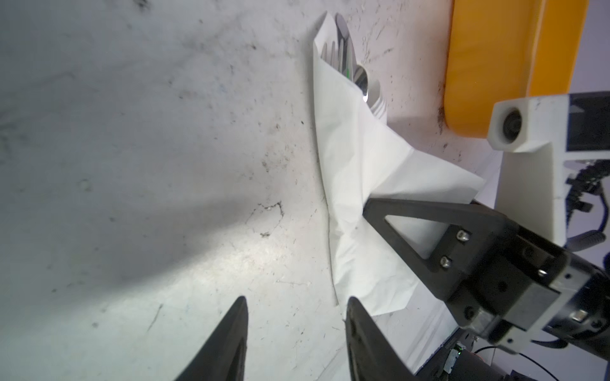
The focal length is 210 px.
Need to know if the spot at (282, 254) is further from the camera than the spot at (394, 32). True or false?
False.
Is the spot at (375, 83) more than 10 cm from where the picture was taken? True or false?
True.
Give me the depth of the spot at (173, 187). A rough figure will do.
Approximately 10 cm.
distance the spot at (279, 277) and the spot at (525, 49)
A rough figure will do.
Approximately 24 cm.
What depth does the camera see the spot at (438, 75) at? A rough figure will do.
Approximately 21 cm.
